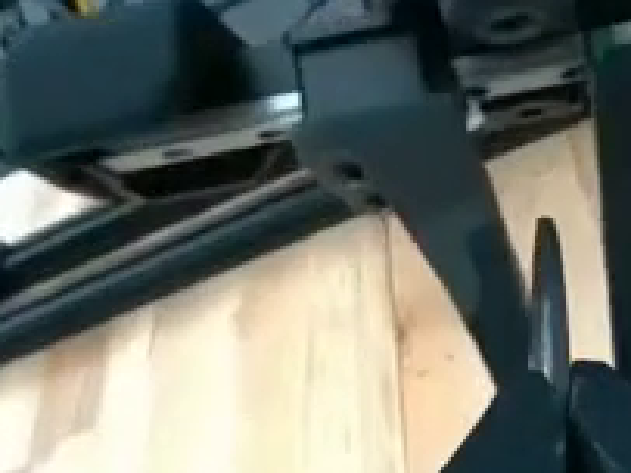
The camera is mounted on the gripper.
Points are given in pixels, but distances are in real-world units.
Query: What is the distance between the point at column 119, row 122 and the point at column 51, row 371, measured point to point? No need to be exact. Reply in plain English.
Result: Looks like 37 cm.
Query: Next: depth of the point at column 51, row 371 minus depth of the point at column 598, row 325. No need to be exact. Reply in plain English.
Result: Roughly 17 cm.
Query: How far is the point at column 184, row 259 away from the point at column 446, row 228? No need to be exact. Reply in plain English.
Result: ~34 cm
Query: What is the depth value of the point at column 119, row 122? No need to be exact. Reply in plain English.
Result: Maybe 18 cm.
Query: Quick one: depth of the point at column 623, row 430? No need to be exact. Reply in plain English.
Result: The depth is 8 cm.
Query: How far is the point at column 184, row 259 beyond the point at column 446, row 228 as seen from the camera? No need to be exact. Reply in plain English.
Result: Close to 33 cm.
